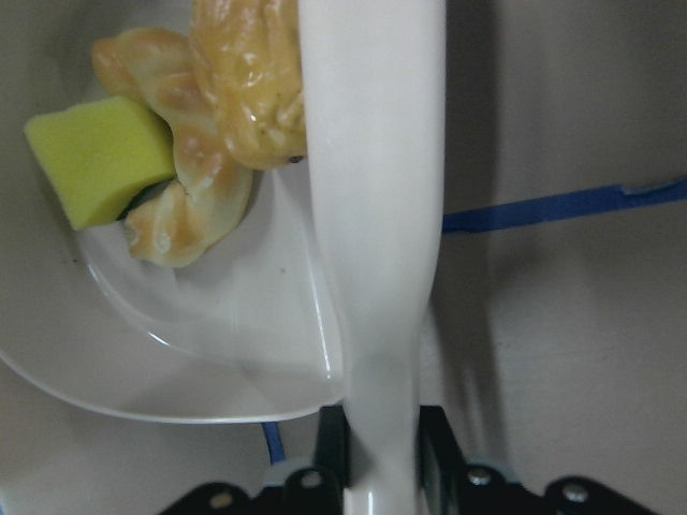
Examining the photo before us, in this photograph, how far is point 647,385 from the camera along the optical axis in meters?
0.201

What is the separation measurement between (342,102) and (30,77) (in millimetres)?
178

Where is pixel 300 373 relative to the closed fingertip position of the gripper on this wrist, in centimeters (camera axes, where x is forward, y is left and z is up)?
(6.7, 3.4, 0.5)

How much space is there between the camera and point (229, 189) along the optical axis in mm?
199

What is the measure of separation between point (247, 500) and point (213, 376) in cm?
13.9

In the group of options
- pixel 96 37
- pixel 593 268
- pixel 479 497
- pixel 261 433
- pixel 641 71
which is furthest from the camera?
pixel 261 433

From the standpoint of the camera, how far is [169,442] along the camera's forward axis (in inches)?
11.70

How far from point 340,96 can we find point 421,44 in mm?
21

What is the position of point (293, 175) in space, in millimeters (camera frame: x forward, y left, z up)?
(215, 24, 34)

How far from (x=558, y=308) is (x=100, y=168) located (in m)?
0.198

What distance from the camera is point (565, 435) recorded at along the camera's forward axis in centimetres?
21.8

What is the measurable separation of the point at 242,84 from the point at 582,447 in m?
0.204

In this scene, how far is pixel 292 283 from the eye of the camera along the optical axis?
0.225 m

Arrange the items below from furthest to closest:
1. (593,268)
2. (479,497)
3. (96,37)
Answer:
(96,37), (593,268), (479,497)

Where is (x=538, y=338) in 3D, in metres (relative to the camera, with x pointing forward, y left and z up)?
(0.211, -0.080, -0.036)

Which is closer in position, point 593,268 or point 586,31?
point 586,31

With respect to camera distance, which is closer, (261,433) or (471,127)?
(471,127)

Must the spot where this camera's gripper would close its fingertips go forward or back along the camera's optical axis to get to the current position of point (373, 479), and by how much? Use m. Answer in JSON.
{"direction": "back", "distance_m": 0.022}

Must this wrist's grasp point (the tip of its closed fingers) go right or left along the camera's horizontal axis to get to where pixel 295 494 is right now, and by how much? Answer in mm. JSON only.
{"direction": "left", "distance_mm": 23}

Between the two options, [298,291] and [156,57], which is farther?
[298,291]

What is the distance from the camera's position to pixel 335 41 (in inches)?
4.45

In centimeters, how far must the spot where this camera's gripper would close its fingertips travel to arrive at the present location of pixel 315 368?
6.9

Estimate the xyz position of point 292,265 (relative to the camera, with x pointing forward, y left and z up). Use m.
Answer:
(0.223, 0.026, -0.005)

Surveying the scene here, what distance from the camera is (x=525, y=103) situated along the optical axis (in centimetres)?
19.0

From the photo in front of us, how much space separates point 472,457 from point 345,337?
0.451ft

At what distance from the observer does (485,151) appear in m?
0.200

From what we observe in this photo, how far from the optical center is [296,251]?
222mm
